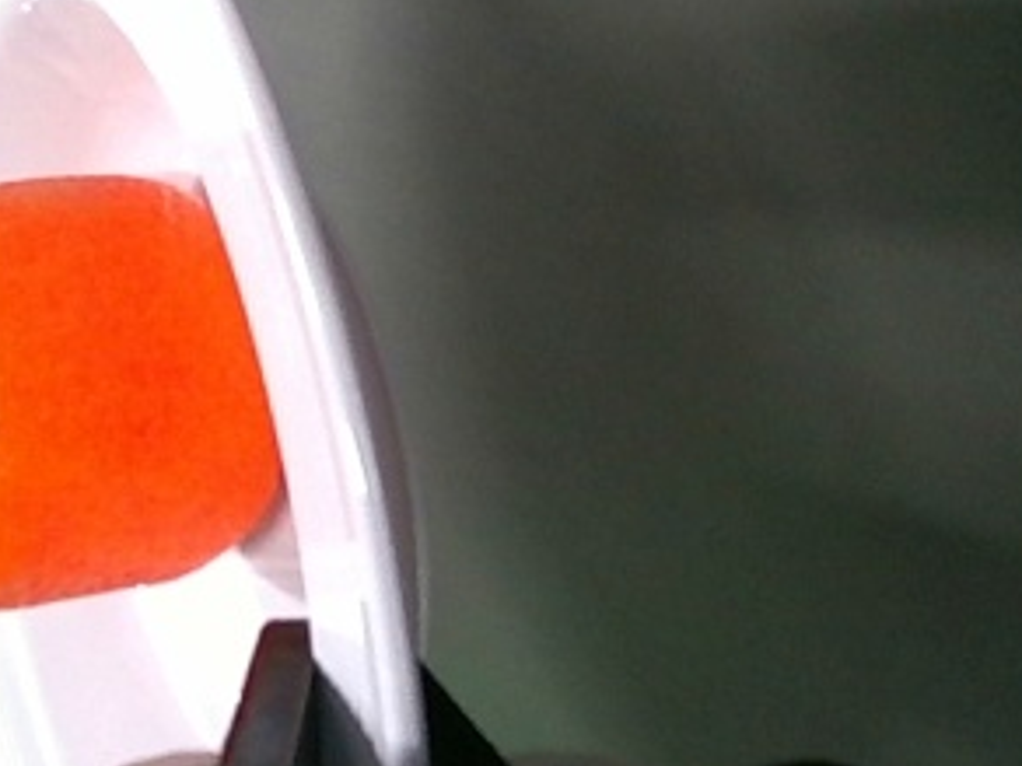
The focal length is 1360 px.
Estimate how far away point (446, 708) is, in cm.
14.5
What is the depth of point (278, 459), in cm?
19.9
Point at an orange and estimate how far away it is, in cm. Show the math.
Position in the image: (64, 396)
Endpoints: (17, 183), (105, 590)
Apparent size = √((105 − 17)² + (590 − 183)²) = 416 px
Physical size ≈ 6.0 cm
Depth = focal length × physical size / apparent size = 1360 × 6.0 / 416 = 19.6 cm
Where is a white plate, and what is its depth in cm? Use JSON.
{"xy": [71, 43], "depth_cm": 22.1}
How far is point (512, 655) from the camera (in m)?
0.317
